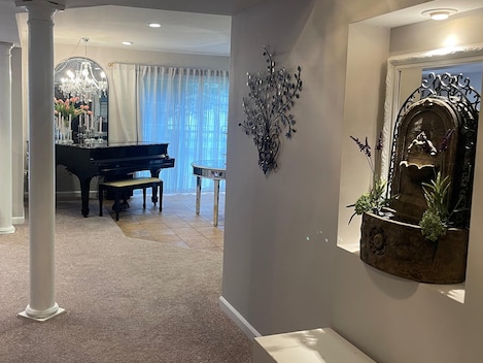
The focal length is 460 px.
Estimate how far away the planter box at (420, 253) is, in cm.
164.4
